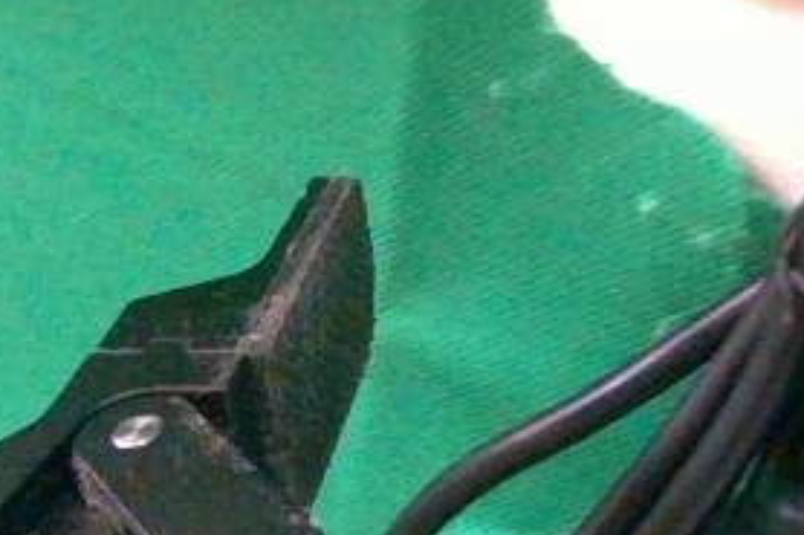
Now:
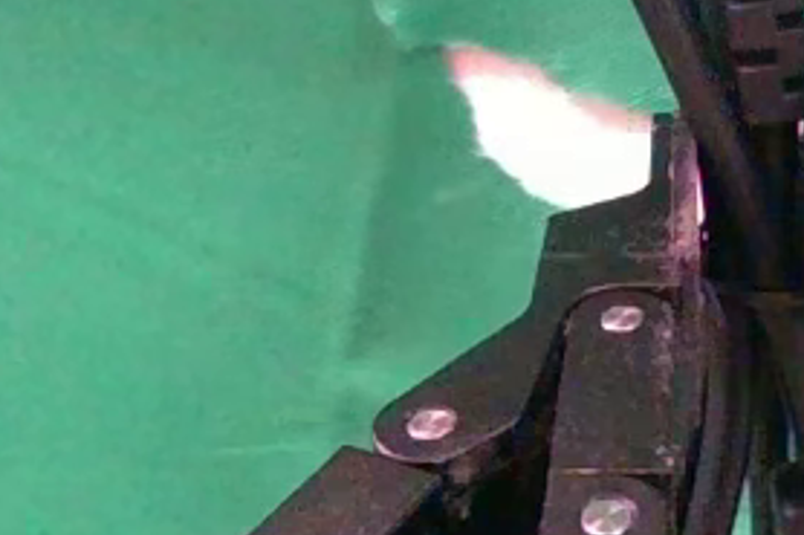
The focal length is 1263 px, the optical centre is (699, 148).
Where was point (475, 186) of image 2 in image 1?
[545, 73]
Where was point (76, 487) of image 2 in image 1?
hidden
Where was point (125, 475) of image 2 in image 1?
hidden
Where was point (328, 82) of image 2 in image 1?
out of view
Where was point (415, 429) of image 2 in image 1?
on the gripper
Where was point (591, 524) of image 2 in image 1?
on the gripper
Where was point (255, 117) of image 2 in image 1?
out of view
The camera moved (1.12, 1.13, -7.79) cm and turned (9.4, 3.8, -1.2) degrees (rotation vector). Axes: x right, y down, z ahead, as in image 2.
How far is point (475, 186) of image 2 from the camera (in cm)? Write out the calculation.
Match in image 1: (545, 73)
Lens distortion: small
Corrected for the turn = (545, 73) rotated by (-9.4, -3.8, 1.2) degrees = (458, 277)
Disparity in y = 277 − 186 = 91 px
Pixels from centre = 277 − 148 = 129 px
Depth = (focal length × move down − pixels from centre × move ahead) / disparity = (1263 × 1.13 − 129 × (-7.79)) / 91 = (1427.19 − (-1004.91)) / 91 = 2432.1 / 91 = 26.7 cm
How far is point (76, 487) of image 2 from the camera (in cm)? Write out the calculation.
Match in image 1: hidden, so can't triangulate
Depth by eye ≈ 31.3 cm
